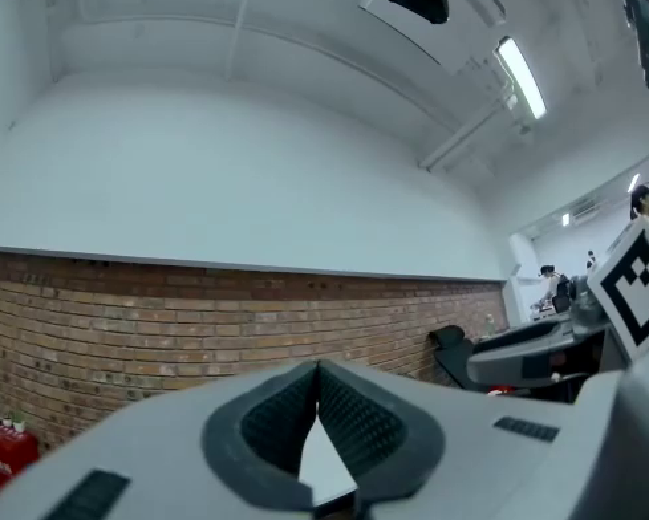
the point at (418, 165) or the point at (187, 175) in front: the point at (187, 175)
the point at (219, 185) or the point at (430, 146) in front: the point at (219, 185)
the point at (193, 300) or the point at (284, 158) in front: the point at (193, 300)
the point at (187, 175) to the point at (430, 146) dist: 263cm
